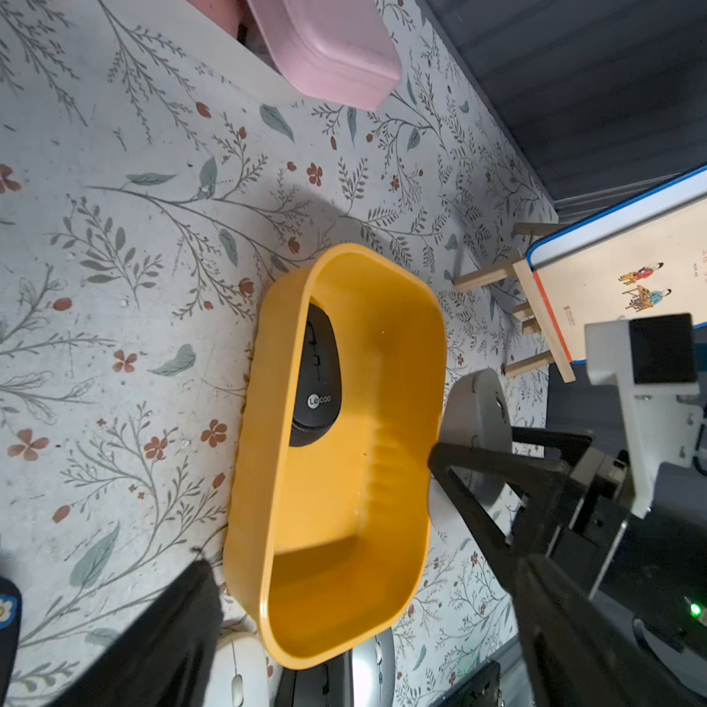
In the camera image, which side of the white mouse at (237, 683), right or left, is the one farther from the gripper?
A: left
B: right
A
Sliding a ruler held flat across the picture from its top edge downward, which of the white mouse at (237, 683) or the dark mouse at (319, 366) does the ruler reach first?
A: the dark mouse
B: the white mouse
A
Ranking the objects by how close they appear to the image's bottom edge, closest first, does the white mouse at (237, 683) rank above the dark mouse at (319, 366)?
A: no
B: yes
B
